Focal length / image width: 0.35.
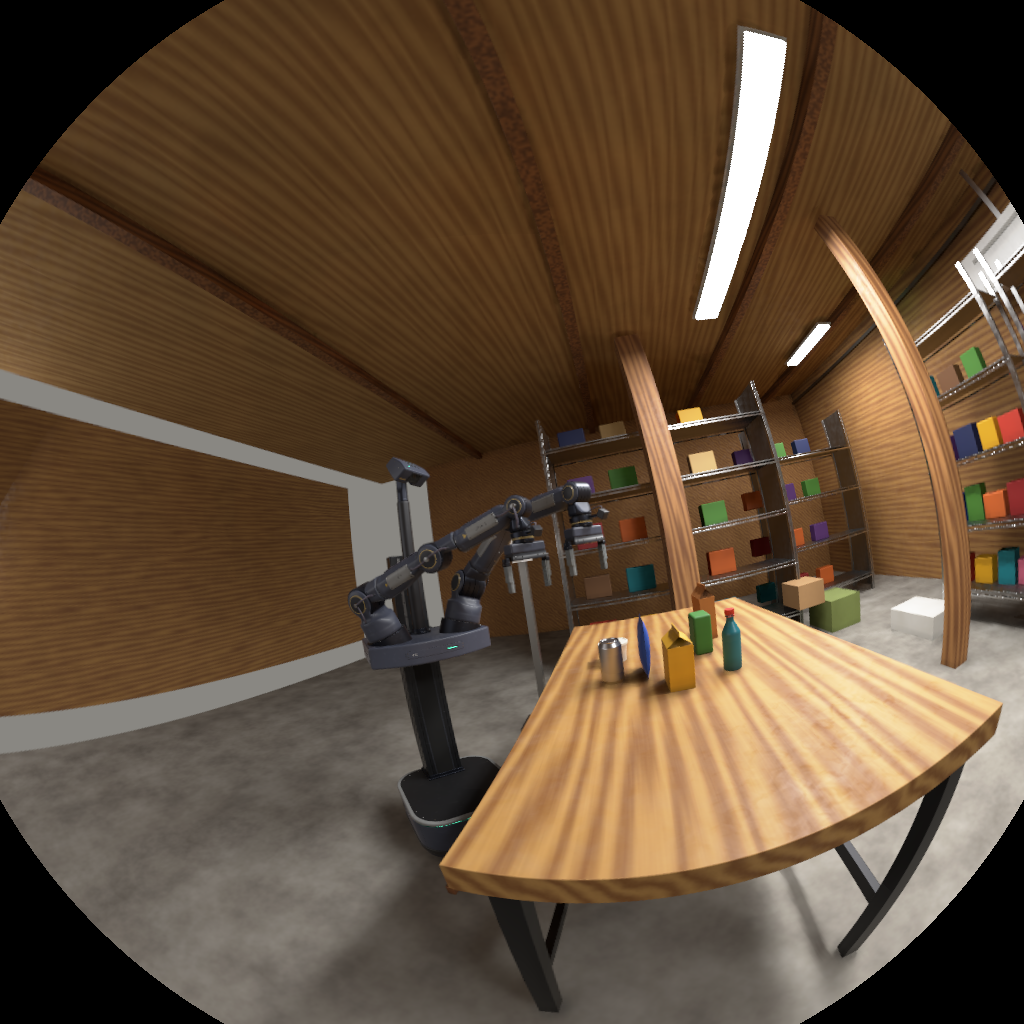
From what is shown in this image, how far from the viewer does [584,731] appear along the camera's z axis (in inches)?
25.79

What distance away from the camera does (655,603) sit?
511.4 centimetres

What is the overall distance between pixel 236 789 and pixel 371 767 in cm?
92.1

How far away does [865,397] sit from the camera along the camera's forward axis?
2773 mm

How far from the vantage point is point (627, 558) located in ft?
17.429

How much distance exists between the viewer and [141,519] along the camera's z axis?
106.69 inches

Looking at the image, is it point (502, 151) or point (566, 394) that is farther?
point (566, 394)

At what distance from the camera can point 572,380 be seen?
12.965ft

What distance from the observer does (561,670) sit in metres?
1.123

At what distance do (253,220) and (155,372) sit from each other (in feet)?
6.387

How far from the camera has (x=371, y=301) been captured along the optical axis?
2150 mm

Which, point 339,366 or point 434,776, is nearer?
point 434,776

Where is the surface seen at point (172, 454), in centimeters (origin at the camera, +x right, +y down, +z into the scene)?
(-471.5, -79.9, 326.0)

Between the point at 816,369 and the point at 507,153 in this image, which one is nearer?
the point at 507,153

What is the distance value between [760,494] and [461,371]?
349.4 cm

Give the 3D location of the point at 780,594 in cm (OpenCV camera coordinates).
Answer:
(289.7, 89.0, 298.3)

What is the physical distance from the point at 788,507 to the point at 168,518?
23.755 feet

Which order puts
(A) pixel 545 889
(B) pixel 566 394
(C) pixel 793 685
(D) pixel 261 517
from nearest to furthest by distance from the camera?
(A) pixel 545 889 < (C) pixel 793 685 < (B) pixel 566 394 < (D) pixel 261 517

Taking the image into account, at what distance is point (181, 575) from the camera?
3208mm

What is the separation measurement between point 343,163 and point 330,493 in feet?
21.301

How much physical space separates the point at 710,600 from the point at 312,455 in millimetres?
5357

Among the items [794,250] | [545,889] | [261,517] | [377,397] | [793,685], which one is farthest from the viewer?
[261,517]

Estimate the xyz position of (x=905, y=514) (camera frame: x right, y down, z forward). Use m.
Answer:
(4.780, 0.030, 2.365)
